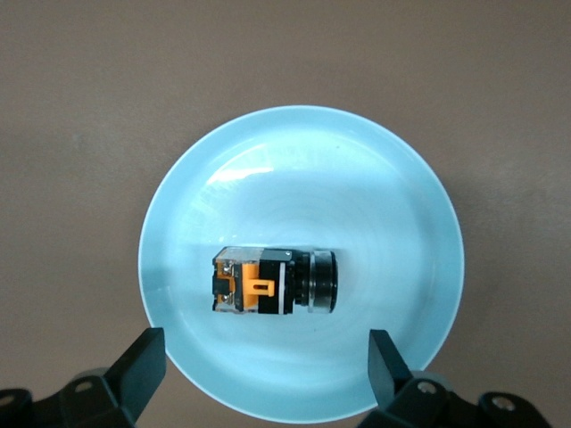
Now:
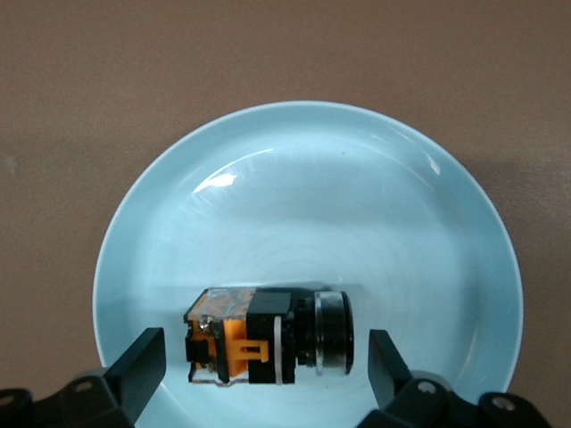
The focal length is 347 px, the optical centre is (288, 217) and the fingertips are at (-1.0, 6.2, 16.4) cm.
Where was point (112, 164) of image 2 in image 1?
[157, 145]
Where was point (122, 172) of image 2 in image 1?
[164, 152]
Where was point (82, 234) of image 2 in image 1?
[130, 198]
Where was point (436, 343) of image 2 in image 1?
[400, 298]
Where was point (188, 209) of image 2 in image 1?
[215, 184]
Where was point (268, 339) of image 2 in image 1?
[274, 279]
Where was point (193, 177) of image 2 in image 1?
[220, 159]
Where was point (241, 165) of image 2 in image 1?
[258, 151]
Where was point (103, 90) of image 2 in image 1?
[154, 87]
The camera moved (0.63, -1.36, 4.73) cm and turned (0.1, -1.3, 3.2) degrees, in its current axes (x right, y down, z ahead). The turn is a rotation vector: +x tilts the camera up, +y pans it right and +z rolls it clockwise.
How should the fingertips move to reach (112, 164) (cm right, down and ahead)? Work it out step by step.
In image 1: (157, 145)
Lens distortion: small
Corrected for the turn = (157, 145) rotated by (-0.1, 1.3, -3.2) degrees = (162, 153)
Shift in x = 162 - 112 = 50 px
Pixels from centre = 162 - 288 = -126 px
Depth = (focal length * move right - pixels from centre * move ahead) / shift = (347 * 0.63 - (-126) * 4.73) / 50 = (218.61 - (-595.98)) / 50 = 814.59 / 50 = 16.3 cm
Right of the camera = (x - centre x) * depth / focal length = (112 - 288) * 16.3 / 347 = -8.3 cm
Down from the camera = (y - centre y) * depth / focal length = (164 - 217) * 16.3 / 347 = -2.5 cm
From the fingertips = (right, down, depth) - fingertips = (-8.3, -2.5, 16.3) - (-1.0, 6.2, 16.4) = (-7.3, -8.7, -0.1) cm
Between the fingers? no
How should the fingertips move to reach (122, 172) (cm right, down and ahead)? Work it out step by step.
In image 1: (164, 152)
Lens distortion: small
Corrected for the turn = (164, 152) rotated by (-0.1, 1.3, -3.2) degrees = (169, 160)
Shift in x = 169 - 122 = 47 px
Pixels from centre = 169 - 288 = -119 px
Depth = (focal length * move right - pixels from centre * move ahead) / shift = (347 * 0.63 - (-119) * 4.73) / 47 = (218.61 - (-562.87)) / 47 = 781.48 / 47 = 16.6 cm
Right of the camera = (x - centre x) * depth / focal length = (122 - 288) * 16.6 / 347 = -7.9 cm
Down from the camera = (y - centre y) * depth / focal length = (172 - 217) * 16.6 / 347 = -2.2 cm
From the fingertips = (right, down, depth) - fingertips = (-7.9, -2.2, 16.6) - (-1.0, 6.2, 16.4) = (-6.9, -8.4, 0.2) cm
Between the fingers? no
